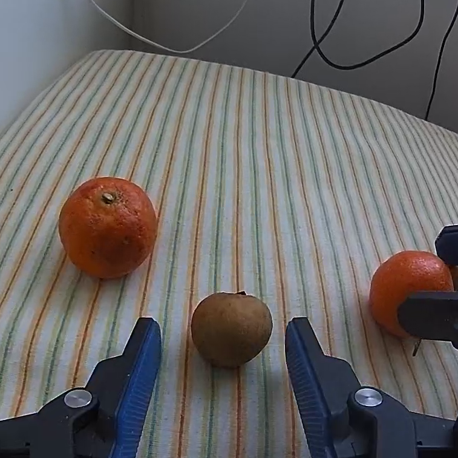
The brown kiwi at x=229, y=325 measures 1.0 inches across.
Between the striped cloth and the brown kiwi at x=229, y=325, the nearer to the camera turns out to be the brown kiwi.
